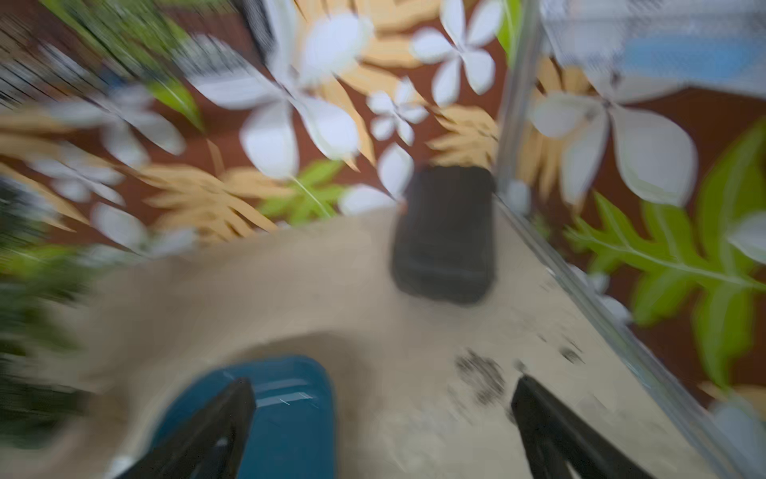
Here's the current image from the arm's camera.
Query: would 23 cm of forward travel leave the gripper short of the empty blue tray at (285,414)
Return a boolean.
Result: False
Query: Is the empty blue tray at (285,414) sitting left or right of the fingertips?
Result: Left.
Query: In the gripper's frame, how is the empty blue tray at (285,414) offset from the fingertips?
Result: 10.6 cm left, 20.3 cm down, 11.8 cm forward.
